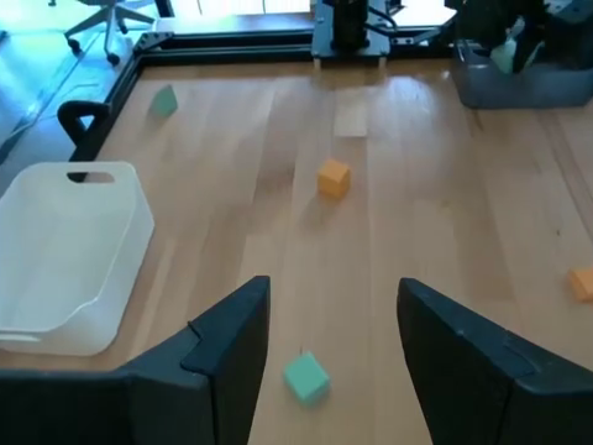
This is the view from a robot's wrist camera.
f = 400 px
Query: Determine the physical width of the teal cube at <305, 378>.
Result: about 3.2 cm
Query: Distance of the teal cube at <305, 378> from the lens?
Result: about 34.1 cm
